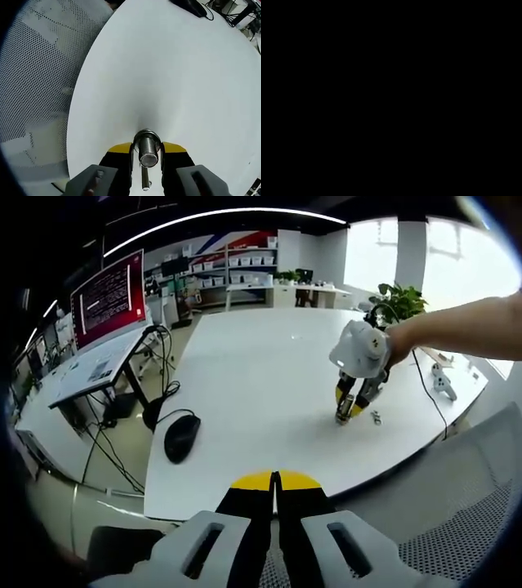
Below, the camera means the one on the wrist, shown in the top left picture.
| the white table at (x=184, y=81) camera distance | 0.147m |
| distance to the spot at (x=86, y=27) minus distance to the upright threaded stud at (x=148, y=149) | 0.086m |
| depth to the spot at (x=182, y=127) | 0.143m |
| distance from camera to the spot at (x=88, y=104) | 0.161m |
| camera range to the spot at (x=140, y=46) | 0.159m |
| far object the spot at (x=190, y=109) vs the spot at (x=90, y=57) | the spot at (x=90, y=57) |
| the spot at (x=113, y=112) camera distance | 0.156m |
